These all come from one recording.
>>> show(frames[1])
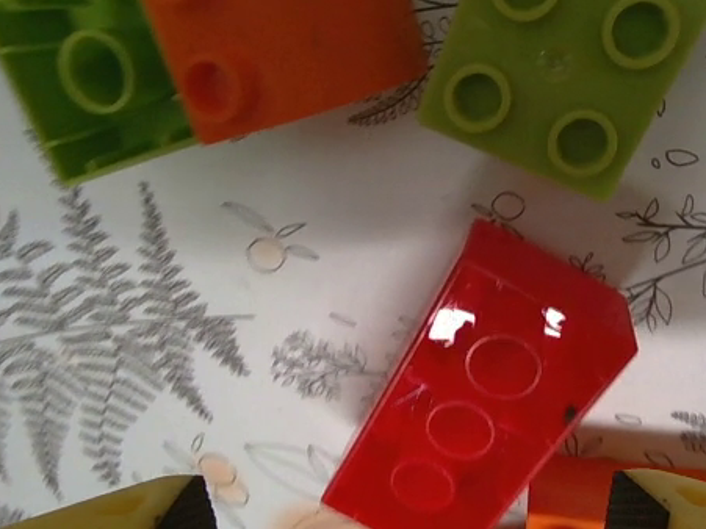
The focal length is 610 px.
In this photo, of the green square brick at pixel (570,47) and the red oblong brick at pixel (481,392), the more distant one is the red oblong brick.
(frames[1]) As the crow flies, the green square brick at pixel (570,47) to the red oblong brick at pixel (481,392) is 5.7 centimetres.
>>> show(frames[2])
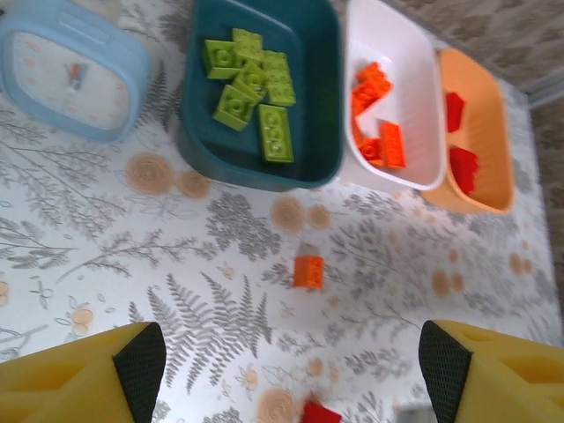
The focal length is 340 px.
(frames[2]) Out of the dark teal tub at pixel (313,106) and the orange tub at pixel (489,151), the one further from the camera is the orange tub.
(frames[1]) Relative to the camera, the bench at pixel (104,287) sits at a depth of 15.0 centimetres.
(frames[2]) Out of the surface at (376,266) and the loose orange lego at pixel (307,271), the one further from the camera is the surface at (376,266).
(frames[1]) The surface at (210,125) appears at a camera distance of 9.1 centimetres.
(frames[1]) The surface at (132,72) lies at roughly 10.1 centimetres from the camera.
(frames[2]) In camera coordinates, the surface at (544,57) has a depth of 71.6 centimetres.
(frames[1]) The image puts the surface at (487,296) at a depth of 9.5 centimetres.
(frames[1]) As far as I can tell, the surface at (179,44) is 8.9 centimetres from the camera.
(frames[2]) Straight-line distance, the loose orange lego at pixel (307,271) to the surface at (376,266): 12.6 centimetres.
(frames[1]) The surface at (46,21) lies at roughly 10.7 centimetres from the camera.
